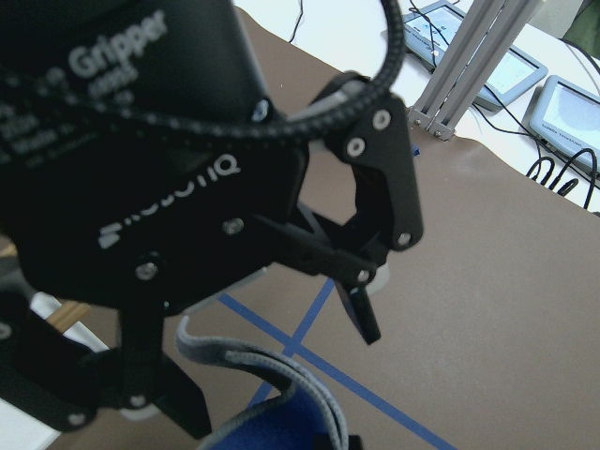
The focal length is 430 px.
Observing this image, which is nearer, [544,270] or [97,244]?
[97,244]

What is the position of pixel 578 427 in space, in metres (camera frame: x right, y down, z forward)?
(0.280, 0.205, 0.432)

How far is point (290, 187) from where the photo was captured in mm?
126

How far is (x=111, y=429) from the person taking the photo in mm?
350

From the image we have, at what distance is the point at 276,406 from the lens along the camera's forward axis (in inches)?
7.63

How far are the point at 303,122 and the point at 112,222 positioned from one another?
55mm

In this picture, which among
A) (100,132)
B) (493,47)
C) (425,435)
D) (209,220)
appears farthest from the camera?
(493,47)

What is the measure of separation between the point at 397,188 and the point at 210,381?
0.31 meters

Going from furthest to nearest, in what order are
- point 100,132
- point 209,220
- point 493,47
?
point 493,47, point 209,220, point 100,132

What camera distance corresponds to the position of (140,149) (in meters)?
0.10

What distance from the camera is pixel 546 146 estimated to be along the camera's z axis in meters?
0.82

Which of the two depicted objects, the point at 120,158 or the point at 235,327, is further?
the point at 235,327

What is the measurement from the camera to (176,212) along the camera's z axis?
0.381 feet

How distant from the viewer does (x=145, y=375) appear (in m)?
0.14

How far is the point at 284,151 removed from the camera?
0.12 metres

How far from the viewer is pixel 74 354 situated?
14.0 cm

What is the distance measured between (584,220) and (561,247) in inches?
2.94

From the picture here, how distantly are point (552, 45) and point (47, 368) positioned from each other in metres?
1.25

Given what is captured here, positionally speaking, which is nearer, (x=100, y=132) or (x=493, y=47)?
(x=100, y=132)

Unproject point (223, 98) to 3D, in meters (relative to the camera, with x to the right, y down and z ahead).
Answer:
(-0.018, -0.029, 0.102)

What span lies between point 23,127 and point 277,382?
0.15 m

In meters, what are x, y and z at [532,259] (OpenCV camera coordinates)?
(0.291, 0.045, 0.540)

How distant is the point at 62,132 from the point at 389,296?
416 millimetres
